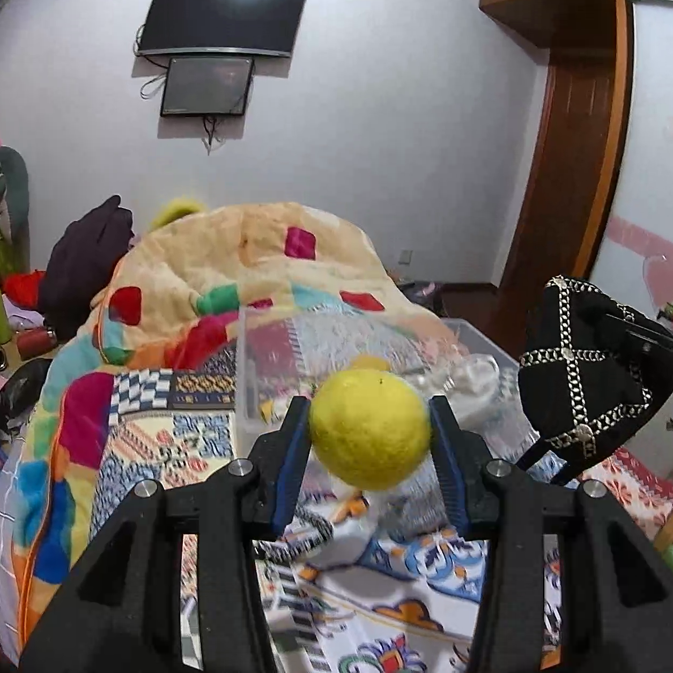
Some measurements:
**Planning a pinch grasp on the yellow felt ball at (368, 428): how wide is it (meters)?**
0.043 meters.

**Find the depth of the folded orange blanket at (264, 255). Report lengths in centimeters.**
74.2 centimeters.

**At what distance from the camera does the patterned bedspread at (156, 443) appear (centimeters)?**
20.8 centimeters.

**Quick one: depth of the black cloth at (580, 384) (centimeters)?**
13.8 centimeters.

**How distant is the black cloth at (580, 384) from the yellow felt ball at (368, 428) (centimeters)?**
11.1 centimeters.

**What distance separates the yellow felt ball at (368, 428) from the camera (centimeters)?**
9.9 centimeters.

